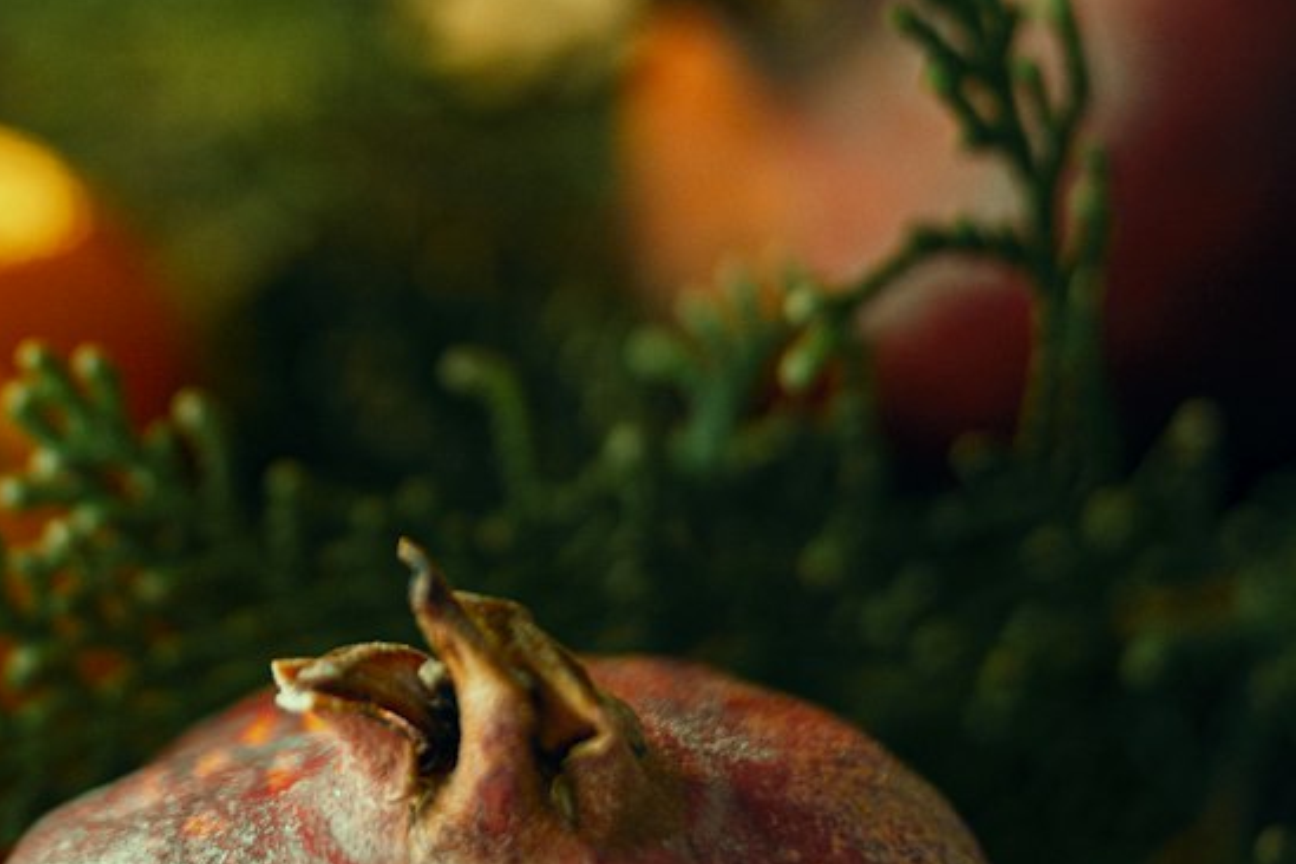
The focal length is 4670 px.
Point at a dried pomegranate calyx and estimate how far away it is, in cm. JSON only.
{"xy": [496, 728], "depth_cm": 30.4}
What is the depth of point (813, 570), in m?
0.379
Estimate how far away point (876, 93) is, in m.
0.433
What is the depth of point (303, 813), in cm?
31.3
